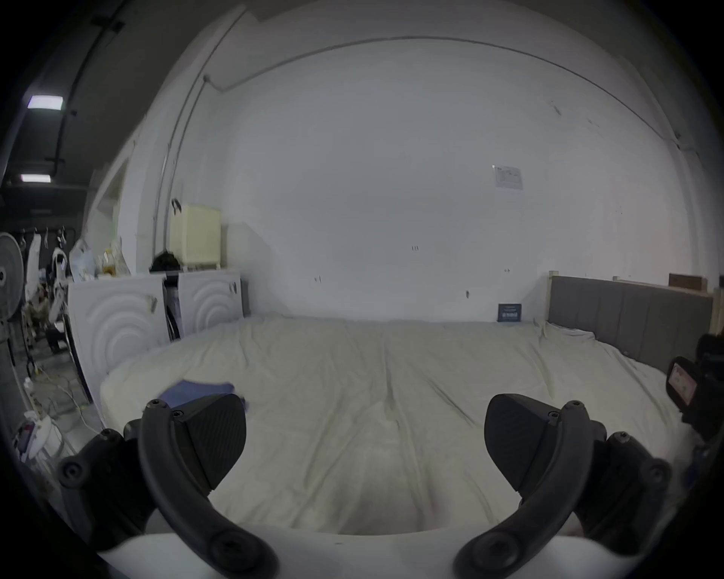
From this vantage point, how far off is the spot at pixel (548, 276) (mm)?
About 1085 millimeters.
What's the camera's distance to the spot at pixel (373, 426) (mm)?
About 390 millimeters.
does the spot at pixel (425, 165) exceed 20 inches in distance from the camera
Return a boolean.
True
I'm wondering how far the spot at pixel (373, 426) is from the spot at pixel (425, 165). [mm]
About 1414 millimeters.
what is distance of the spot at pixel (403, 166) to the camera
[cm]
About 123 centimeters.
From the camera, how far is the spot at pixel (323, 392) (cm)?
About 52 centimeters.
